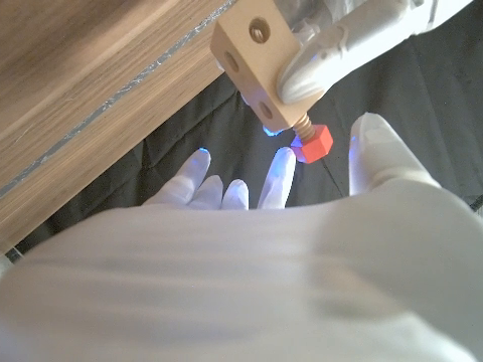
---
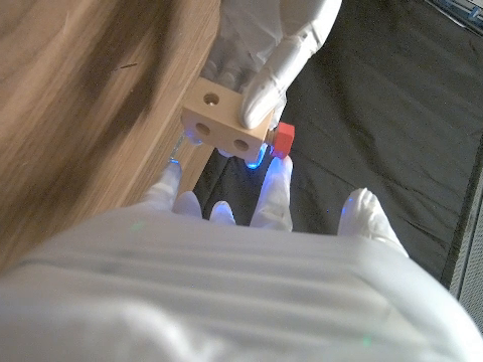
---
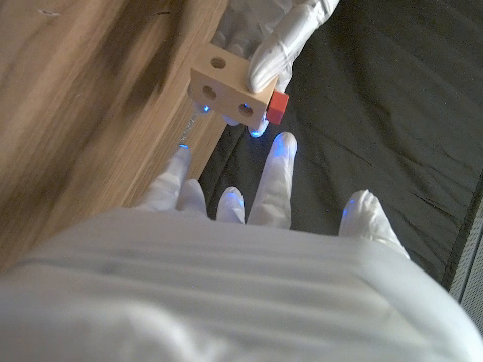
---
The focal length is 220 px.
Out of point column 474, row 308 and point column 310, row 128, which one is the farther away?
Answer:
point column 474, row 308
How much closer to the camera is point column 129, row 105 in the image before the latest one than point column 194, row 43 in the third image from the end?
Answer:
9.5 cm
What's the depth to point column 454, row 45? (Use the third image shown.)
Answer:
74.3 cm
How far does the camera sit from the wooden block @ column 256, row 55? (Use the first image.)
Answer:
11.5 cm
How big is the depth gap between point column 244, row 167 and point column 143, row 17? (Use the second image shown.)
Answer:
45.8 cm
